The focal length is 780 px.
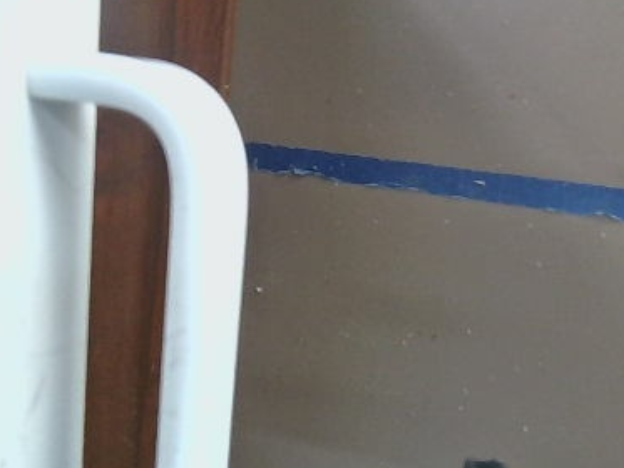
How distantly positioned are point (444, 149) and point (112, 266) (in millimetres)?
134

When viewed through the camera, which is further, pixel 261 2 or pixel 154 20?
pixel 261 2

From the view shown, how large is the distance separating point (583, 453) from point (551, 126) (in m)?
0.105

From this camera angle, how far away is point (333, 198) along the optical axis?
0.883 ft

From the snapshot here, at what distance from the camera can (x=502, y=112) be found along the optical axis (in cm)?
24.9

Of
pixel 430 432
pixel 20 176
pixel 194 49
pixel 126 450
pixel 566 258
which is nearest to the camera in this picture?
pixel 20 176

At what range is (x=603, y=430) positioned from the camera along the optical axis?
0.253 m

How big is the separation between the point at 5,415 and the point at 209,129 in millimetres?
56

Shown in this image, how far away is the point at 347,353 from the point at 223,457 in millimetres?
158

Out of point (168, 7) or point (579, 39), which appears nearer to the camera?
point (168, 7)

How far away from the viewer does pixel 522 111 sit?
248 mm

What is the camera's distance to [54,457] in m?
0.129

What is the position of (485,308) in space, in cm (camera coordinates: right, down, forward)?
(5.7, 2.4, 25.9)

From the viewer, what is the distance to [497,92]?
24.9 centimetres

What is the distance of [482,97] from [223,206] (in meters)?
0.161

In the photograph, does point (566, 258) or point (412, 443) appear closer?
point (566, 258)

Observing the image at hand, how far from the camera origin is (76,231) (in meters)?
0.128

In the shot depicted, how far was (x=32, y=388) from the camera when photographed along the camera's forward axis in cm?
12.3

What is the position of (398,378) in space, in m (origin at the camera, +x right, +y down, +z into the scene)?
(0.030, 0.050, 0.271)

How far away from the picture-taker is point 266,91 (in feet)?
0.889

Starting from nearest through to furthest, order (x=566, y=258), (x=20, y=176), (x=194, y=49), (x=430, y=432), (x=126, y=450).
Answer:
(x=20, y=176) → (x=126, y=450) → (x=194, y=49) → (x=566, y=258) → (x=430, y=432)

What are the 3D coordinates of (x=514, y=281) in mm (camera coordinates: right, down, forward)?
(65, 15, 255)

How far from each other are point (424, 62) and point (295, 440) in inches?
5.56
